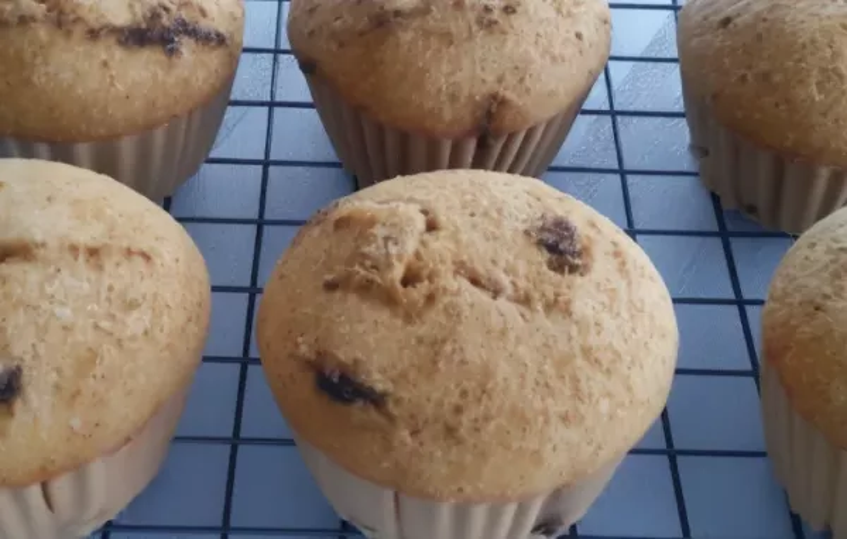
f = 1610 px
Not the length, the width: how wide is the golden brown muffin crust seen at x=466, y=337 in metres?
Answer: 0.078
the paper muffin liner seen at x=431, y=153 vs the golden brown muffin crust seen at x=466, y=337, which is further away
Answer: paper muffin liner
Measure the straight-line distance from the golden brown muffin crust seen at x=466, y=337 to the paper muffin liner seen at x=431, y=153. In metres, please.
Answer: 0.072
